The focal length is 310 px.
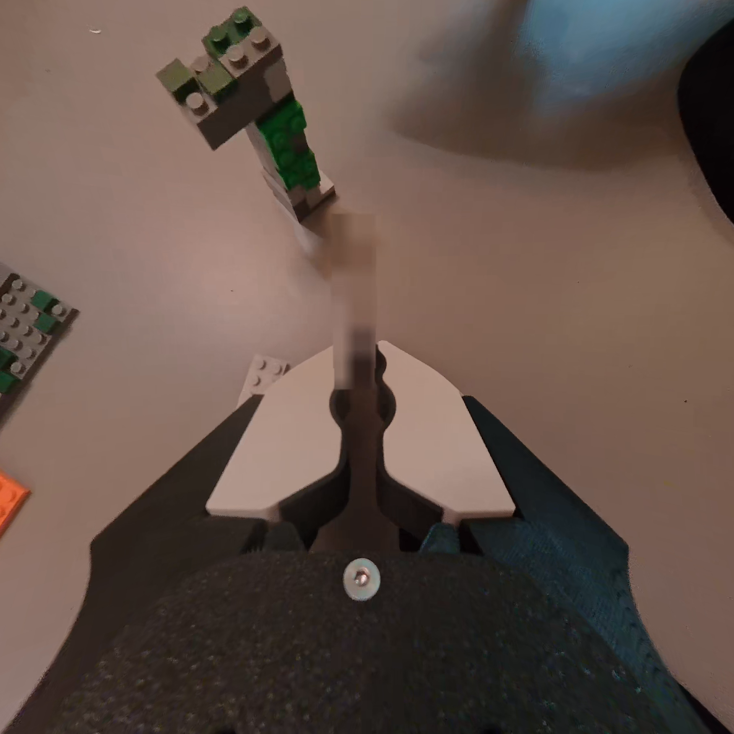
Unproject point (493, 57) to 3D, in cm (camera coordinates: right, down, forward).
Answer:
(6.6, -16.2, 16.1)

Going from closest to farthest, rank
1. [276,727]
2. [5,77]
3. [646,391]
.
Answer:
[276,727]
[646,391]
[5,77]

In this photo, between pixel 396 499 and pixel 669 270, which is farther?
pixel 669 270

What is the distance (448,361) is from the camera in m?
0.146

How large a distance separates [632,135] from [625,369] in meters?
0.119

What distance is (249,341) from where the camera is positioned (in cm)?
14.9

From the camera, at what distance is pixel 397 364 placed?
11.0 cm

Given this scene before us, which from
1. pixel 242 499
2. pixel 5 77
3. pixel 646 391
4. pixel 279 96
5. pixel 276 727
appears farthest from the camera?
pixel 5 77

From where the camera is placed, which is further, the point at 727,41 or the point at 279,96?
the point at 727,41

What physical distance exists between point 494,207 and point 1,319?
0.245 m

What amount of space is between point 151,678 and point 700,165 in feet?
0.862

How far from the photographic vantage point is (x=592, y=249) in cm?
15.0

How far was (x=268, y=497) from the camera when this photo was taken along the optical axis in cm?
6.5

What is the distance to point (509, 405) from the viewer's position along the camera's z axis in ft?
0.470

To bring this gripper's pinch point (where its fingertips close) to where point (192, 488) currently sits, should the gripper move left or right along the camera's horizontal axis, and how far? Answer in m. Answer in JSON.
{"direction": "left", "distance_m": 0.036}

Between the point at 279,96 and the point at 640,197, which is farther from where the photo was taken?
the point at 640,197

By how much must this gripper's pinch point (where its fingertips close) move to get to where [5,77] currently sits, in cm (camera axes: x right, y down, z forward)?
(-19.3, -14.6, 2.2)

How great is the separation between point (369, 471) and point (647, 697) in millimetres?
107

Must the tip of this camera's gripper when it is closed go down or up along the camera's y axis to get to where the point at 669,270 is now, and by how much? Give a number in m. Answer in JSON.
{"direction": "up", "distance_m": 0.037}

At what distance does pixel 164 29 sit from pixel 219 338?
0.174 m

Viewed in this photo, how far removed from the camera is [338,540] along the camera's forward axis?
0.455 ft

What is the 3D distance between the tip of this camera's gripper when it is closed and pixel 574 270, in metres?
0.108

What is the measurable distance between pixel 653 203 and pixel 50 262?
0.987 ft

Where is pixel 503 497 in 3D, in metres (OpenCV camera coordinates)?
(0.029, 0.028, 0.066)

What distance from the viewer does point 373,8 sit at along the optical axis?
16.6 centimetres

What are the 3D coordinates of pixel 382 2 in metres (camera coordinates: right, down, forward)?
(0.009, -0.197, 0.166)

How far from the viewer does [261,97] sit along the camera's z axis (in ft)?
0.306
